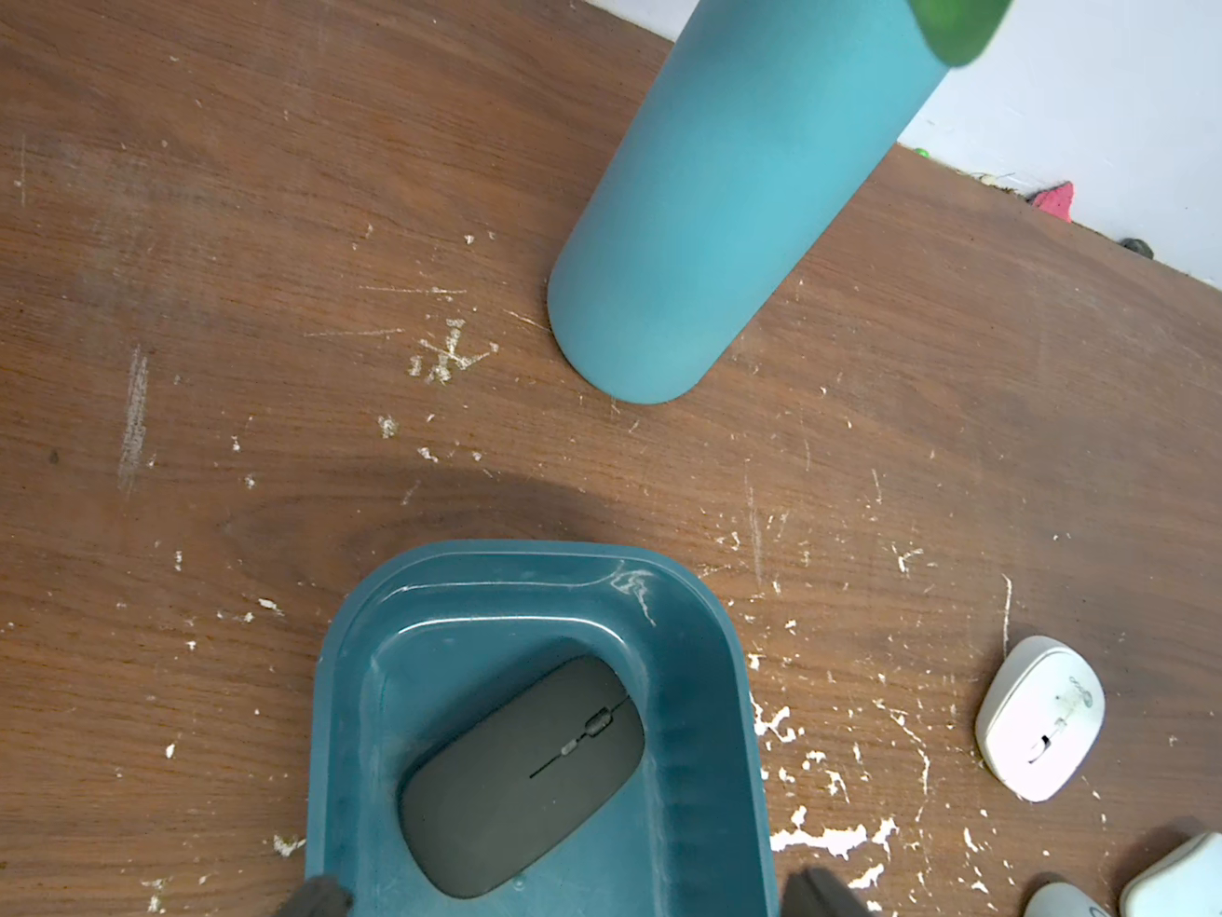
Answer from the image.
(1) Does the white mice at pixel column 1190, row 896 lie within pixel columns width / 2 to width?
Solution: yes
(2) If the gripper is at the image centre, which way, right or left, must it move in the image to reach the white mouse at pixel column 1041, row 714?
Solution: right
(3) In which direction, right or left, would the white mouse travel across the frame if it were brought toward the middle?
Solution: left
